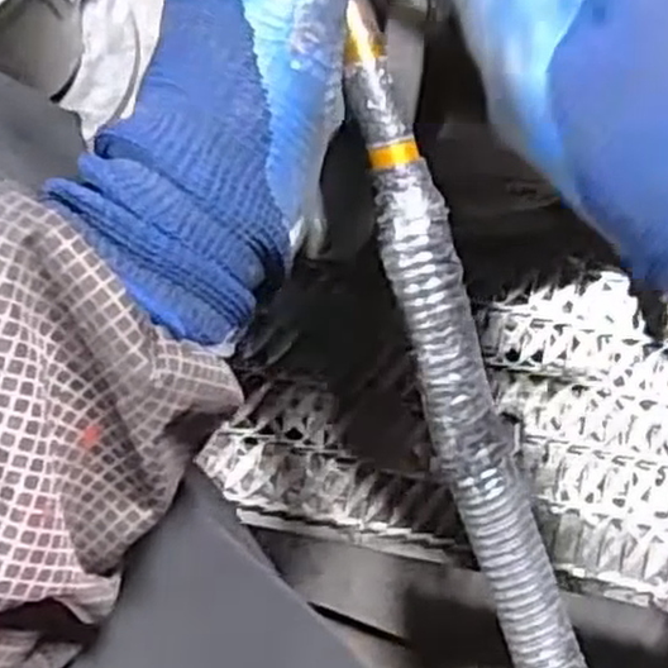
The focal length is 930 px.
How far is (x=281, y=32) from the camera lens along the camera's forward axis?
221 millimetres

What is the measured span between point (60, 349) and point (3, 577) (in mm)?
49

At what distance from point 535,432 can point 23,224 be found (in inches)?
13.06

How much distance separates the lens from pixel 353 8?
258 mm

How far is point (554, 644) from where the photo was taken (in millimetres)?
289

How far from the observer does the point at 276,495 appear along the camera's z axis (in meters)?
0.482

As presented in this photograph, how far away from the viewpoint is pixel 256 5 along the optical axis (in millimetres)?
221

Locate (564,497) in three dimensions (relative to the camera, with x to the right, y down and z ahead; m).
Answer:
(0.120, 0.084, 0.477)

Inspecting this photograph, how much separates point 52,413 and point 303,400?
0.270m

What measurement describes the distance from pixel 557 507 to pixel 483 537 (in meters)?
0.204

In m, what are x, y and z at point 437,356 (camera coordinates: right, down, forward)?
(0.031, 0.006, 0.272)

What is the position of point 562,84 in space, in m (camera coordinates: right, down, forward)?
(0.056, -0.061, 0.220)

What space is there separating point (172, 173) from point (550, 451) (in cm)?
31.3

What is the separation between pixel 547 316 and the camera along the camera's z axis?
483 mm

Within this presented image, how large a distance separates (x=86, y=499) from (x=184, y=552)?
83 mm

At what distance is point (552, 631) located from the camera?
29.0 centimetres

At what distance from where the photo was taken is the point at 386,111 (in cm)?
26.2

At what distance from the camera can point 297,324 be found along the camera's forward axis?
49.2 cm
